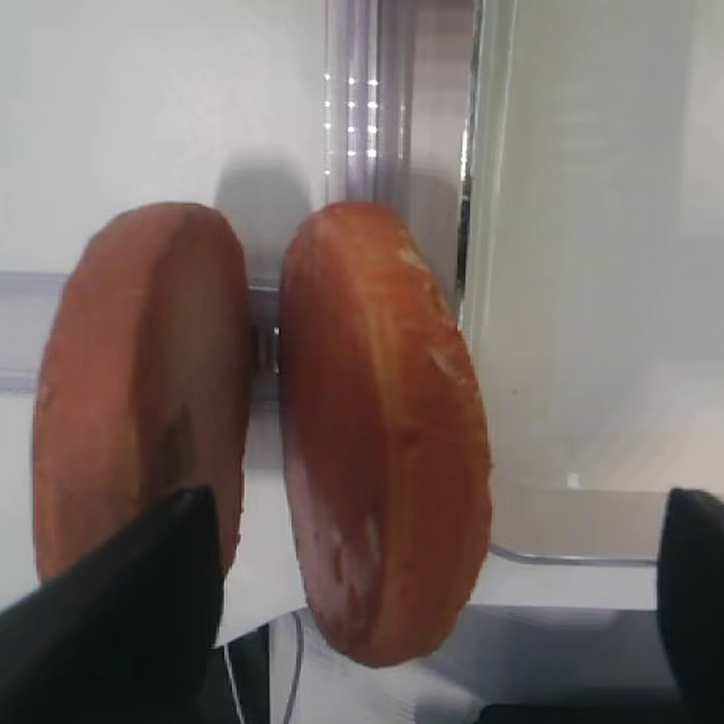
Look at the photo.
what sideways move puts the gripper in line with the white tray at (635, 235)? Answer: Right by 55mm.
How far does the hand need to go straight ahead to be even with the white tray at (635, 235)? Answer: 104mm.
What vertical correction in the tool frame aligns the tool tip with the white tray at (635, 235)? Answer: Up by 20mm.
